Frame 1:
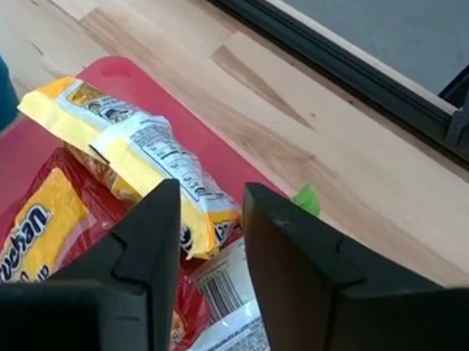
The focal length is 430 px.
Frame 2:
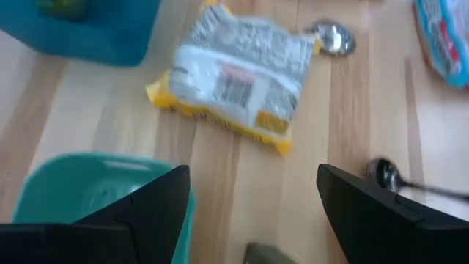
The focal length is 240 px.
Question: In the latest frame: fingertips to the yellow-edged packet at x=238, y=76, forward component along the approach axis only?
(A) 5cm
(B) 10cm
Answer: B

